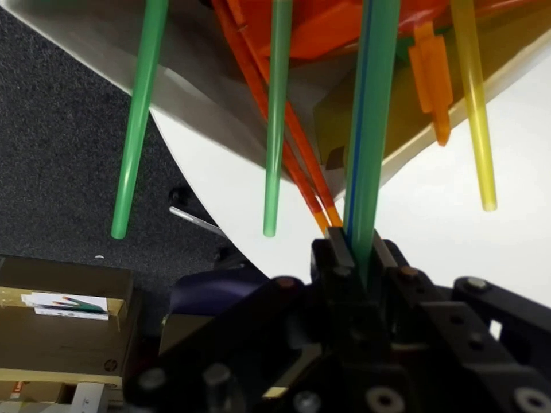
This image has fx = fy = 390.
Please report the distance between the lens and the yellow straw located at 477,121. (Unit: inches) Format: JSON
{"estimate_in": 6.9}
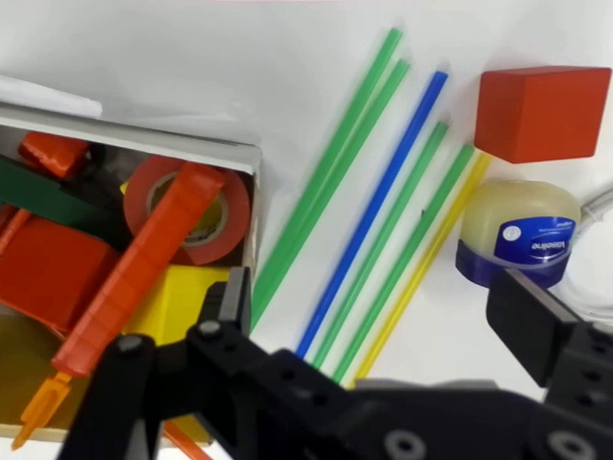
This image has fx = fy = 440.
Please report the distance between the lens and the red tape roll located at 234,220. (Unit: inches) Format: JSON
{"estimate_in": 9.2}
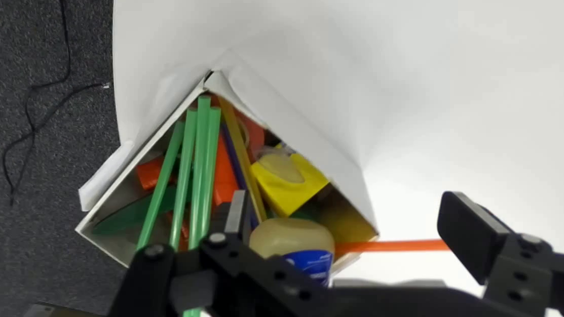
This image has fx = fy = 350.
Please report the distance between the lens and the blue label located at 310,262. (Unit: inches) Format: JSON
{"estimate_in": 9.8}
